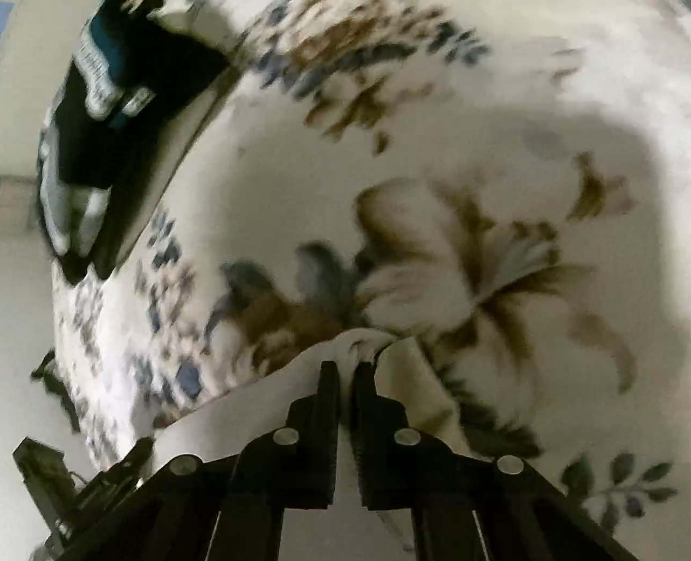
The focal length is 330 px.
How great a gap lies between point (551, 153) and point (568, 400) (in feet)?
0.375

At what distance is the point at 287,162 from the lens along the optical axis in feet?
0.695

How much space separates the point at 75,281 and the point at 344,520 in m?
0.394

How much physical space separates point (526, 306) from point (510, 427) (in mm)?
59

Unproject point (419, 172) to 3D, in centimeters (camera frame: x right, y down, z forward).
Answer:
(3.8, -5.6, 16.2)

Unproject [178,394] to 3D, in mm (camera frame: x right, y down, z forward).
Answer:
(-164, 111, 280)

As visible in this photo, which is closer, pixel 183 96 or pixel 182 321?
pixel 183 96

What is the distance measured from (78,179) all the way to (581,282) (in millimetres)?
346

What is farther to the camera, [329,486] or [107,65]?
[107,65]

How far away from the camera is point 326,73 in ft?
0.647

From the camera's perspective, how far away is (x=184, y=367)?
272 millimetres

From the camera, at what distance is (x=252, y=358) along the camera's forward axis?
221 millimetres

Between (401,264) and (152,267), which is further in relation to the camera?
(152,267)

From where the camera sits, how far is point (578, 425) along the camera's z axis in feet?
0.373

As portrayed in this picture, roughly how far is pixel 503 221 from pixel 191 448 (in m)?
0.284

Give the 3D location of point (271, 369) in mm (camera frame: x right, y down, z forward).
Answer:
(-50, 60, 212)

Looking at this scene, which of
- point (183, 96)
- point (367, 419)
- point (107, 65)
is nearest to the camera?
point (367, 419)

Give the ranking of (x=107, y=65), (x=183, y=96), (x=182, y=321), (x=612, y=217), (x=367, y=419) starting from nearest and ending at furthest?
(x=367, y=419) → (x=612, y=217) → (x=107, y=65) → (x=183, y=96) → (x=182, y=321)

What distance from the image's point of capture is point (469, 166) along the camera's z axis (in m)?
0.148

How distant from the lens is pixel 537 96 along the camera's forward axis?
0.410ft

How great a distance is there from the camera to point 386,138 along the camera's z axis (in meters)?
0.172

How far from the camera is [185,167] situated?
0.935ft

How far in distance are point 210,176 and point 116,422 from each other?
43.0 cm
